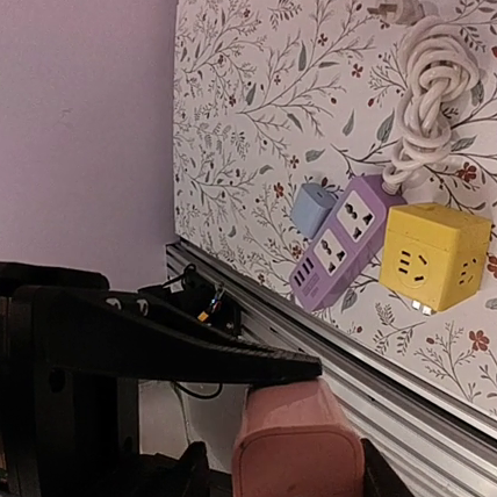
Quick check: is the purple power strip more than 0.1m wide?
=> No.
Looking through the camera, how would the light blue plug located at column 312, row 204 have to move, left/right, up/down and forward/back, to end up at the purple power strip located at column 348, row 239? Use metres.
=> Right by 0.028m; down by 0.036m; back by 0.039m.
